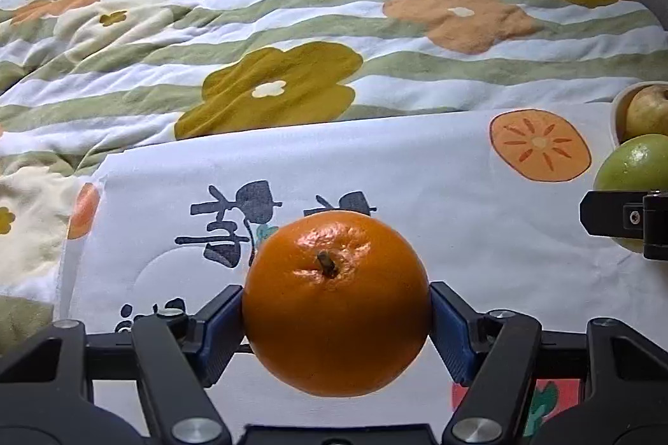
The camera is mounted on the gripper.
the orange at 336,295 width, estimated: 5.2 cm.
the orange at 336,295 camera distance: 12.0 cm.
